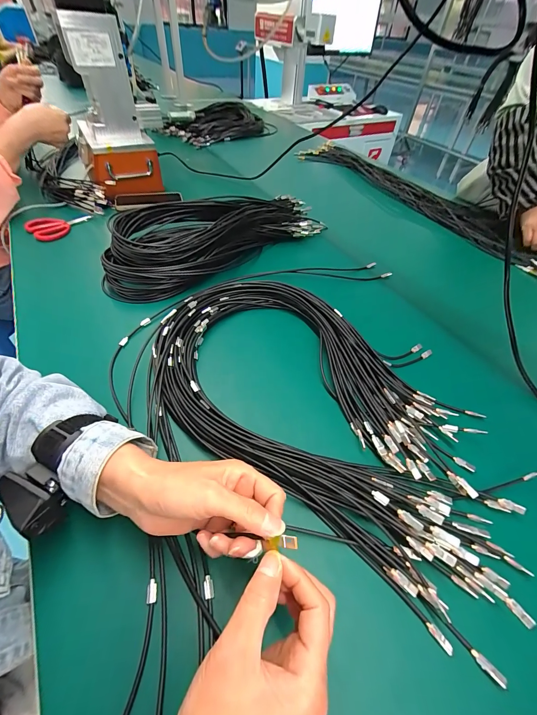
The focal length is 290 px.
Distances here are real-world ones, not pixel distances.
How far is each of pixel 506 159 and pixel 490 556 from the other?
0.863 meters

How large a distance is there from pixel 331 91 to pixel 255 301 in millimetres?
2293

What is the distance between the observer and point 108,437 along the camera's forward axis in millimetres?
252

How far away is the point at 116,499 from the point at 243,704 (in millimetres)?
151

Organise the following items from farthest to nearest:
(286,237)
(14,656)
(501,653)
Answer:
(286,237) → (501,653) → (14,656)

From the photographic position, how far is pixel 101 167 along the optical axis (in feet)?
2.431

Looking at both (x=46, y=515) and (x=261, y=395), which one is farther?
(x=261, y=395)

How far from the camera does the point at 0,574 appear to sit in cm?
21.8

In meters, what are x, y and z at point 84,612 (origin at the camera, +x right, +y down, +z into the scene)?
(-0.167, 0.232, 0.268)

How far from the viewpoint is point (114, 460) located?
237mm

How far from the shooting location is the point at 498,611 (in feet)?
0.848

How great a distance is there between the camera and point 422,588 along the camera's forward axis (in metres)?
0.256

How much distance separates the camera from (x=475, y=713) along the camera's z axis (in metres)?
0.220

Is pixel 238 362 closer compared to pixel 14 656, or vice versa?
pixel 14 656

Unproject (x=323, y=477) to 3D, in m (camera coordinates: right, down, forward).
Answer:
(0.058, 0.127, 0.310)

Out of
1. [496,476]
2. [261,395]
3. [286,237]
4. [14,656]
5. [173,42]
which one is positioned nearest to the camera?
[14,656]

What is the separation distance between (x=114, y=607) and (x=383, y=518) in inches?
10.59

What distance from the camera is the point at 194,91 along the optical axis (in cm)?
183.8

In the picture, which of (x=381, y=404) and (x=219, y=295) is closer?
(x=381, y=404)

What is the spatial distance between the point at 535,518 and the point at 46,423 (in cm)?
50.6

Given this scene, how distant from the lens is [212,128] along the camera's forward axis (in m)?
1.222

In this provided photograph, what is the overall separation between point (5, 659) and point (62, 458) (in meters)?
0.135

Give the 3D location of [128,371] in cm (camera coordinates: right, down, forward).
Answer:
(-21.8, 2.2, 45.7)
